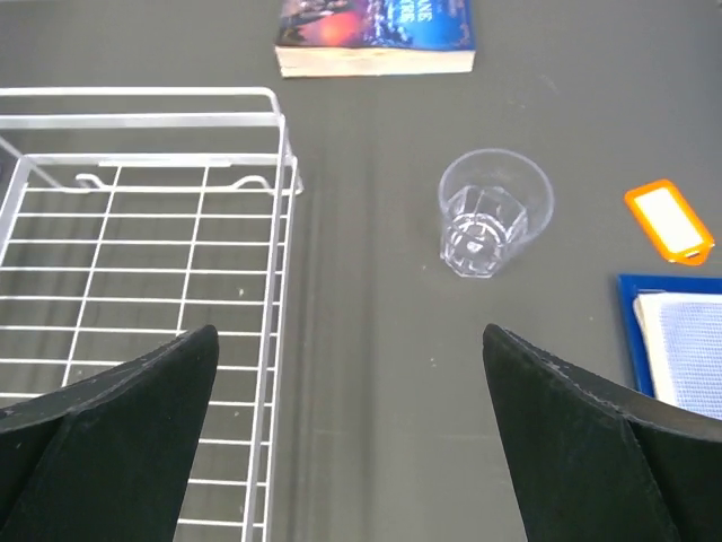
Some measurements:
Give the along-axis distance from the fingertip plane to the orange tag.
0.229 metres

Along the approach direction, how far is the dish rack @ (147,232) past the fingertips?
0.230 metres

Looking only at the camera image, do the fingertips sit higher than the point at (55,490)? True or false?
true

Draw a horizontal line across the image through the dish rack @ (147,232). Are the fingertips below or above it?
below

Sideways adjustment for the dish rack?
left: 0.205 metres

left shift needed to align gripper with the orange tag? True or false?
false

